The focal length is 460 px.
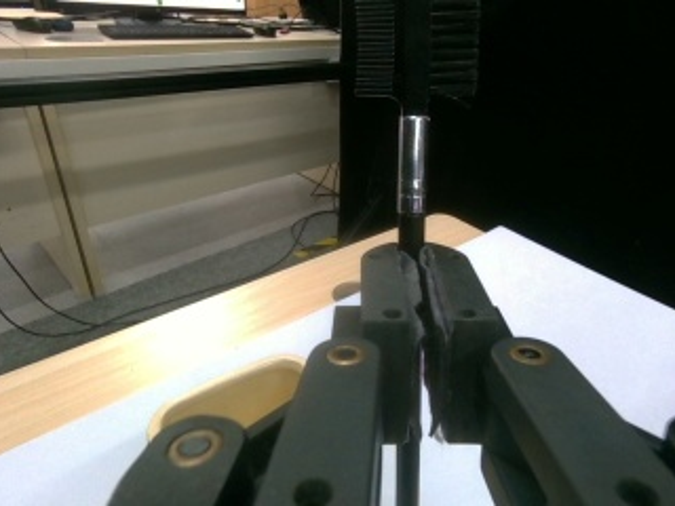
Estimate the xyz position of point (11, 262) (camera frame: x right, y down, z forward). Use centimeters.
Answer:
(-91.4, 2.7, 134.3)

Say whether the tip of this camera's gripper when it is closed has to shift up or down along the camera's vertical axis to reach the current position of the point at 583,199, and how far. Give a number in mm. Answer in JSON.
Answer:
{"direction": "up", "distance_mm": 130}

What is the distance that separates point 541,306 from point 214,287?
4.310 ft

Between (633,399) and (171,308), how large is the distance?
1373mm

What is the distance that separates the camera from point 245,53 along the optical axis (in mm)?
1300

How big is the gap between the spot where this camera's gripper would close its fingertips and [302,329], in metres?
0.32

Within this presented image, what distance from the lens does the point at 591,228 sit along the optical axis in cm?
100.2

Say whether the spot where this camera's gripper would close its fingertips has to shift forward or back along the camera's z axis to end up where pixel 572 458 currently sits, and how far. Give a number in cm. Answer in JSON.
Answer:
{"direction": "back", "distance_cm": 6.2}

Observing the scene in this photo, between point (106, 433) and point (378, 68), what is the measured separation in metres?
0.31

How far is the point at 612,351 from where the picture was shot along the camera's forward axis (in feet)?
1.35

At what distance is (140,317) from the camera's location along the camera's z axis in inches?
57.06

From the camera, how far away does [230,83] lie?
3.396 ft

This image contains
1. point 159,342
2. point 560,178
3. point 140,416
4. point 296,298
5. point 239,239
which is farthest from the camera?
point 239,239

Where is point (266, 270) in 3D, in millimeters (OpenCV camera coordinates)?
(-258, 66, 1714)

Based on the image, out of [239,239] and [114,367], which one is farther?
[239,239]

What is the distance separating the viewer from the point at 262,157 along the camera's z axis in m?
1.68

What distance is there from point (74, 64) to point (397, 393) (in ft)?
4.04

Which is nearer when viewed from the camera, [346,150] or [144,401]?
[144,401]

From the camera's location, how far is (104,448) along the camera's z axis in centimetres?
30.9

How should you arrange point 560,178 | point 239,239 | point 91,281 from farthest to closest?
point 239,239
point 91,281
point 560,178

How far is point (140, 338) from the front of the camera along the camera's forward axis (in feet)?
1.41

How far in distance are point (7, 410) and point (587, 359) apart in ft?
1.56

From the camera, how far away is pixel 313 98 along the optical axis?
5.607 ft

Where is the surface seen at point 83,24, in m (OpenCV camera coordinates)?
(-0.761, -0.688, 1.419)

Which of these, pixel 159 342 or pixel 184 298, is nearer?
pixel 159 342

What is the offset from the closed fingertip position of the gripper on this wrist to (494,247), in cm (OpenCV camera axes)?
(18.0, -1.4, 45.0)

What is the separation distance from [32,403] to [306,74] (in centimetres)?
98.4
